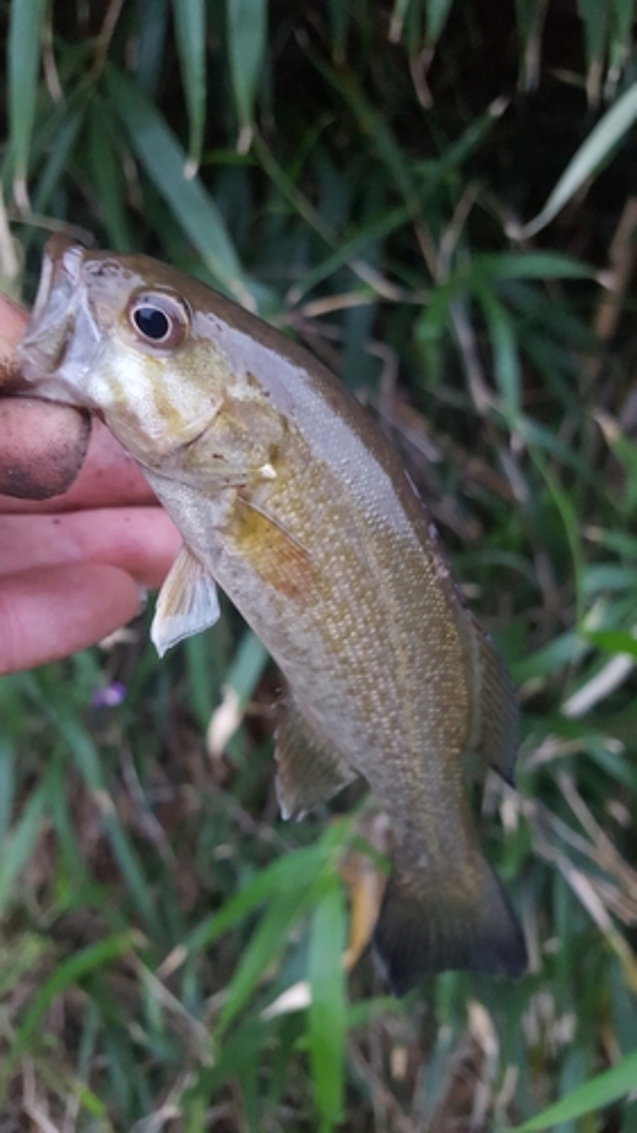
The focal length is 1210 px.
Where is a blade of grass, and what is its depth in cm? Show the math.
Pixel: (177, 184)
Edge pixels: (109, 69), (250, 304)
Size in pixels = sqrt((250 - 109)**2 + (304 - 69)**2) = 274 px
Real size ~ 7.0 cm
Distance = focal length * real size / size in pixels = 1210 * 7.0 / 274 = 30.9 cm
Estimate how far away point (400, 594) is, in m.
0.25
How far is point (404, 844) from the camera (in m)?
0.29
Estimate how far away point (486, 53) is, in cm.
34.5
